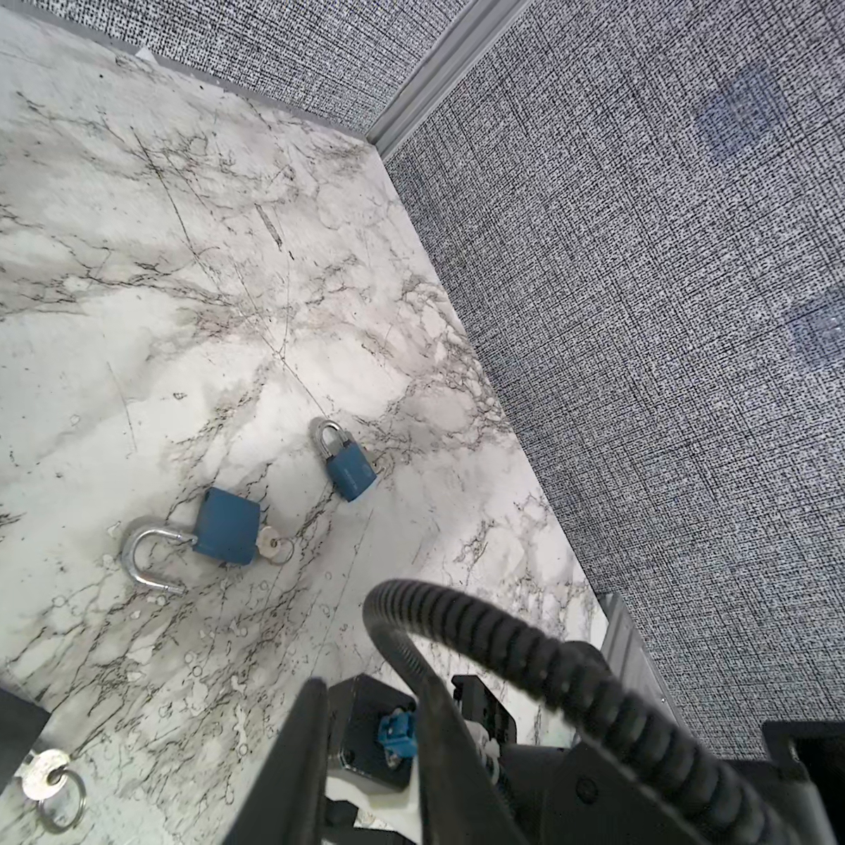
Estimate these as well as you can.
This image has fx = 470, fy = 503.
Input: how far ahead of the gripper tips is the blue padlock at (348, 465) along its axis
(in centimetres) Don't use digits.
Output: Twenty-six centimetres.
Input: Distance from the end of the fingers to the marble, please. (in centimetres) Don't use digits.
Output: Twenty-nine centimetres.
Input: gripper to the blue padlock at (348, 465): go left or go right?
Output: Left.
